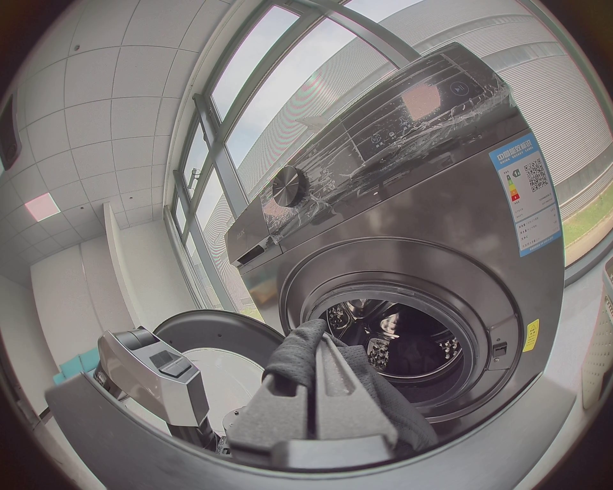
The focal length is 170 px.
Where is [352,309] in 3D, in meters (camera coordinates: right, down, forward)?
(0.180, 0.254, 0.620)

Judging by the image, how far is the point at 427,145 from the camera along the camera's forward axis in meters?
0.123

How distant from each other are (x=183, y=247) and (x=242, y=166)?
99.81 inches

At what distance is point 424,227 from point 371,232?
0.196 ft

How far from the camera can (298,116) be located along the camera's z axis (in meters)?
0.903

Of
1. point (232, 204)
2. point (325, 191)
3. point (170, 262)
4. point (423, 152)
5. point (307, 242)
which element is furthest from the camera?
point (170, 262)

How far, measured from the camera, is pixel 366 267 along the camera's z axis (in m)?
0.217

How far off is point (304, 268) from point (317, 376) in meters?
0.228

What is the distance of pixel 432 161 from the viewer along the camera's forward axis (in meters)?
0.127

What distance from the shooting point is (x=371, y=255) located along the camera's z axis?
20.7 centimetres

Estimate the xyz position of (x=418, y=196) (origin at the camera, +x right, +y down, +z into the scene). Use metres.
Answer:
(0.113, -0.049, 0.145)

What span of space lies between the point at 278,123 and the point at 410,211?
1.242m

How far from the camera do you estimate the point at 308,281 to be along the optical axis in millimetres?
291

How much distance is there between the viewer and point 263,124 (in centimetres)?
108.6

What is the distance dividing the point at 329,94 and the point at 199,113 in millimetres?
1538

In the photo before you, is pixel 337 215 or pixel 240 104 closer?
pixel 337 215

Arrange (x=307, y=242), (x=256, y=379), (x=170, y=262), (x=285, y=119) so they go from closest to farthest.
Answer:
(x=307, y=242) → (x=256, y=379) → (x=285, y=119) → (x=170, y=262)

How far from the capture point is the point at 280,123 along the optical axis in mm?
1003

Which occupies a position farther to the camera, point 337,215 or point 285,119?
point 285,119

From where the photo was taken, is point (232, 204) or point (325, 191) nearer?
point (325, 191)

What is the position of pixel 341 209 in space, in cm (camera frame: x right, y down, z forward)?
(4.1, -4.4, 20.0)

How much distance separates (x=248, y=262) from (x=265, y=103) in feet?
4.262

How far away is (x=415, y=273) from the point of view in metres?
0.177
